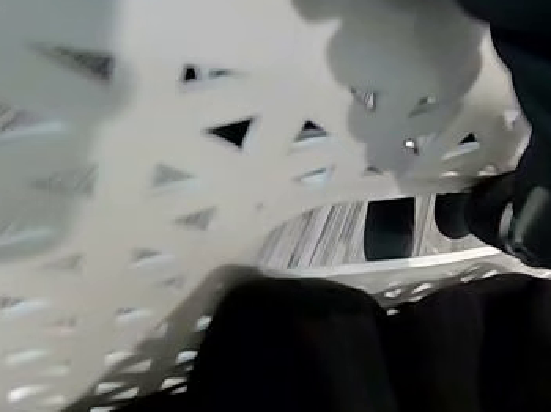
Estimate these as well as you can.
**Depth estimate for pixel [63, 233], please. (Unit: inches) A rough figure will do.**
Close to 3 inches.

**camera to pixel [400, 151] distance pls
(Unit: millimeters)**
Its depth is about 92 millimeters.

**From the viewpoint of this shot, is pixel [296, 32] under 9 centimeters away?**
Yes.

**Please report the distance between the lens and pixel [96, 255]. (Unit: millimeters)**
I'd say 87 millimeters.

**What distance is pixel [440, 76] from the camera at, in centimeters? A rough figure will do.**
Its depth is about 8 centimeters.

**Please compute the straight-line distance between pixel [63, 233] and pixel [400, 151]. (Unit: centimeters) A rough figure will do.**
The distance is about 6 centimeters.

